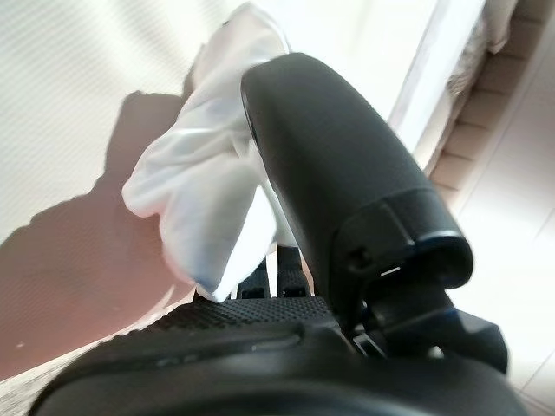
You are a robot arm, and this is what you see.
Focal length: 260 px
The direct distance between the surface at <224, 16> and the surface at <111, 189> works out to 13.0cm.
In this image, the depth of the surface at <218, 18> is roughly 16.5cm.
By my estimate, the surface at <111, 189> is 16.9cm from the camera.
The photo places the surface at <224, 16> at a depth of 16.6cm.
